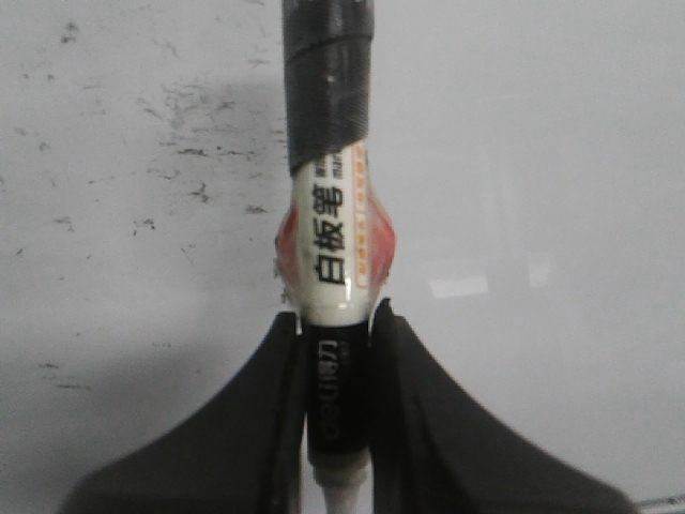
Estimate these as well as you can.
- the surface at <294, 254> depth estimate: 11.7 cm
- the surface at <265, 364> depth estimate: 9.5 cm
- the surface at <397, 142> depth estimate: 19.9 cm
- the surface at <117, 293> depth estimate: 21.1 cm
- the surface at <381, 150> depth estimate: 19.9 cm
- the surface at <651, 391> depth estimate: 28.1 cm
